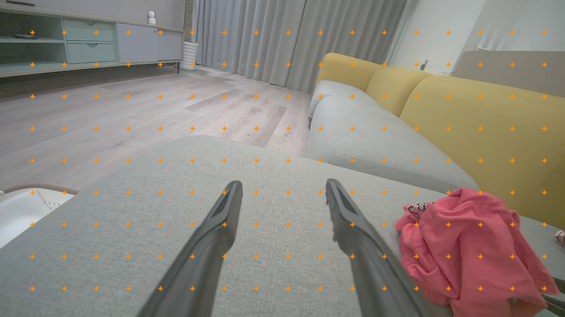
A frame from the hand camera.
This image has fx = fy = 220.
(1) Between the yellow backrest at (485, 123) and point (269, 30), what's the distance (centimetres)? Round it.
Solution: 349 centimetres
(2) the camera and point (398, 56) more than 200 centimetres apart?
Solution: yes
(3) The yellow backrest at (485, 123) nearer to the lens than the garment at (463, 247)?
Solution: no
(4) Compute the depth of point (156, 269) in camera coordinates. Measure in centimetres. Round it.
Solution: 21 centimetres
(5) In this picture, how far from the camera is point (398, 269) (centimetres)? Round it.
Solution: 6 centimetres
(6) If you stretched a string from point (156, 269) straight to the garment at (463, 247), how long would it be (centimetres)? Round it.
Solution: 30 centimetres
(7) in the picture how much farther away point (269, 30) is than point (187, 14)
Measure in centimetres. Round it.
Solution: 56 centimetres
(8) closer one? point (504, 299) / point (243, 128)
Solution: point (504, 299)
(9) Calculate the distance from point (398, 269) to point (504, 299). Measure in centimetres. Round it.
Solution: 21 centimetres
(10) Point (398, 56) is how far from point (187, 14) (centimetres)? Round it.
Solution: 292 centimetres
